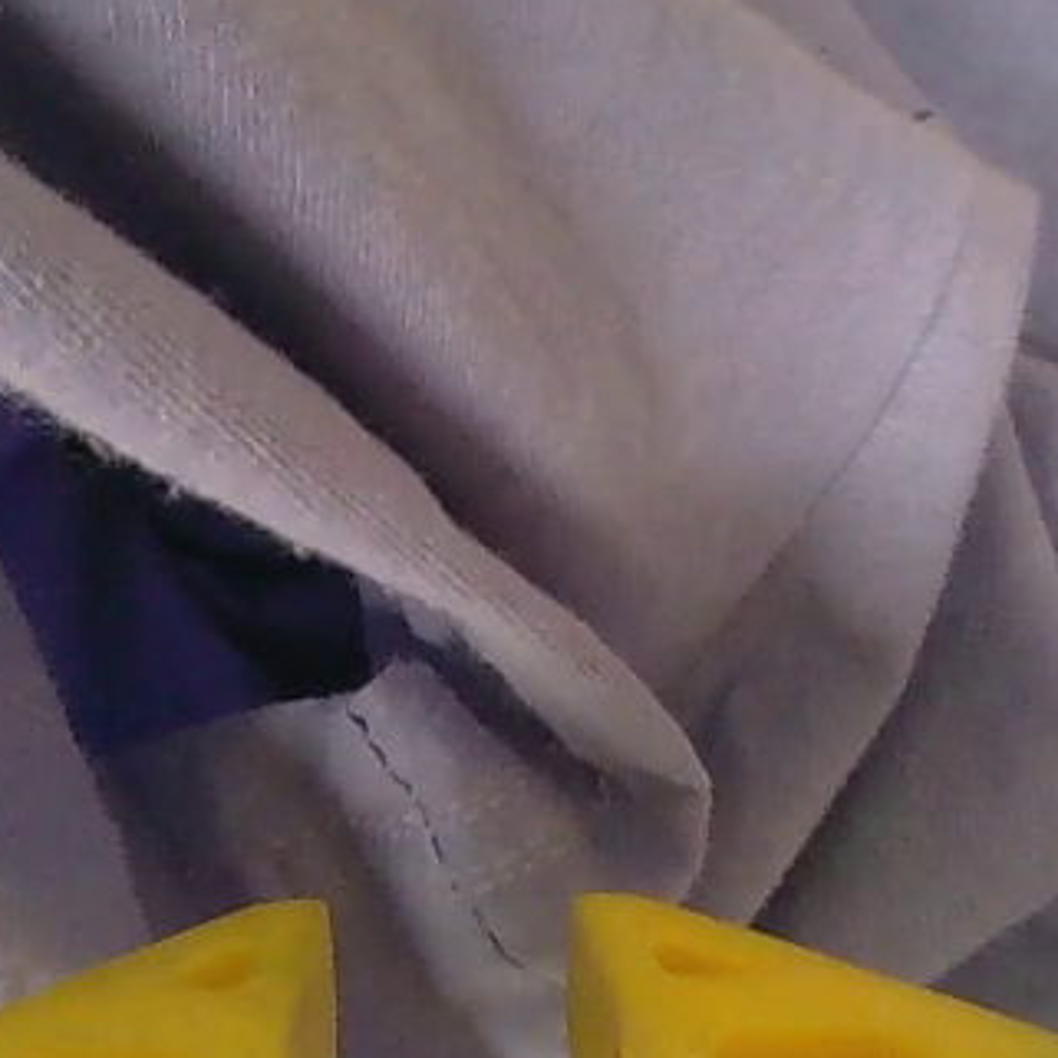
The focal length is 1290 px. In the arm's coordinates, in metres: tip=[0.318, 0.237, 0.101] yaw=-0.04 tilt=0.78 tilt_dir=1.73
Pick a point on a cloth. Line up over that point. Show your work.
Cloth: pixel (815, 235)
Where the gripper would land: (496, 945)
Offset right in the image ≈ 0.034 m
Offset up in the image ≈ 0.060 m
Image right, in the arm's axes = (cos(yaw), sin(yaw)) = (cos(-0.04), sin(-0.04)) = (0.999, -0.040)
Image up, in the arm's axes = (-sin(yaw), cos(yaw)) = (0.040, 0.999)
Move = offset right × image right + offset up × image up = 0.034 × (0.999, -0.040) + 0.060 × (0.040, 0.999) = (0.036, 0.059) m
Target = tip + move = (0.318, 0.237) + (0.036, 0.059) = (0.354, 0.296) m
Length of the move = √(0.036² + 0.059²) = 0.069 m
Already lined up (within 0.02 m)? 0.069 ≥ 0.02, so no
